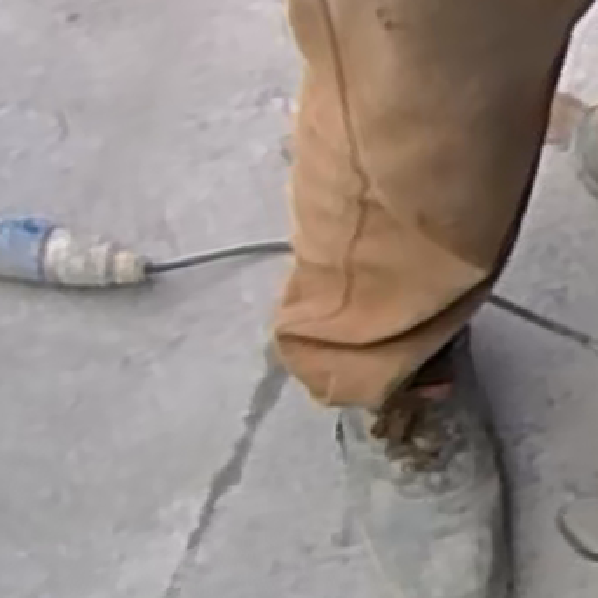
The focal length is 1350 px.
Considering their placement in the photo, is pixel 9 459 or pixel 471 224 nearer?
pixel 471 224

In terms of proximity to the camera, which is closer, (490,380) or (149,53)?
(490,380)

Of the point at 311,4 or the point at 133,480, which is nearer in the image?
the point at 311,4

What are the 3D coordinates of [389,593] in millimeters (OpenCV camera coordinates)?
(72, 229, 1069)

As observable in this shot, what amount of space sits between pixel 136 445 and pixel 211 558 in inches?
4.46

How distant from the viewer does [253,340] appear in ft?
3.805

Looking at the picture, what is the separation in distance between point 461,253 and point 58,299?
0.521 m

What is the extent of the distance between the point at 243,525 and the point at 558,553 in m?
0.250

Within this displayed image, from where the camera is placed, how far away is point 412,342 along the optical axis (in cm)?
90.6

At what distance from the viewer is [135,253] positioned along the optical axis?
1.172m

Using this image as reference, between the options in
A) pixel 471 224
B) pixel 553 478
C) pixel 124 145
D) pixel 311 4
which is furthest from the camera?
pixel 124 145

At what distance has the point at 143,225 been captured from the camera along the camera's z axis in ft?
3.929

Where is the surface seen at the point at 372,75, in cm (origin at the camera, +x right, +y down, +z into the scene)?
(3.5, -10.8, 65.0)

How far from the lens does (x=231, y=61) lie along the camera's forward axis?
4.095 ft

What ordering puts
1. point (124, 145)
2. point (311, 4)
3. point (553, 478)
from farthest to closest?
point (124, 145)
point (553, 478)
point (311, 4)

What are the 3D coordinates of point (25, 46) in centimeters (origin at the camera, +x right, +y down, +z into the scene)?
(-25.1, -23.5, 127.9)

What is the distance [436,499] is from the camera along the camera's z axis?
103.6cm

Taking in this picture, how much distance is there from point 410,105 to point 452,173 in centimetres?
5.4

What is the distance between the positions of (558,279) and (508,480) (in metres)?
0.184

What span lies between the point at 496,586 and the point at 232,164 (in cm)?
43.9

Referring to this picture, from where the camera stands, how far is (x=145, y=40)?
1262 mm

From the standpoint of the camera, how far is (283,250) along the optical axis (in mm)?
1188

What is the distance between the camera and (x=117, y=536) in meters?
1.115
